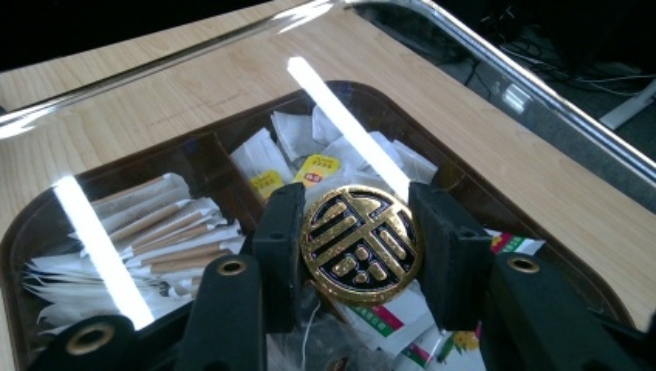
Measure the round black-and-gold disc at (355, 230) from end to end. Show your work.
True size ~ 3.3 cm
Edges: (341, 187), (380, 303)
Apparent size = sqrt((380 - 341)**2 + (303 - 187)**2) = 122 px
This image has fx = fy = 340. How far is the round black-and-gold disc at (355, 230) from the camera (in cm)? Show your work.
Distance from the camera = focal length * true size / apparent size = 340 * 3.3 / 122 = 9.2 cm
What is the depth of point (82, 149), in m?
0.289
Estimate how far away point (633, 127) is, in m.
1.366
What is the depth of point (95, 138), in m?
0.298
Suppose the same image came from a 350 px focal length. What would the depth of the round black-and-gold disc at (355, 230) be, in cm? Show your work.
Distance from the camera = focal length * true size / apparent size = 350 * 3.3 / 122 = 9.5 cm
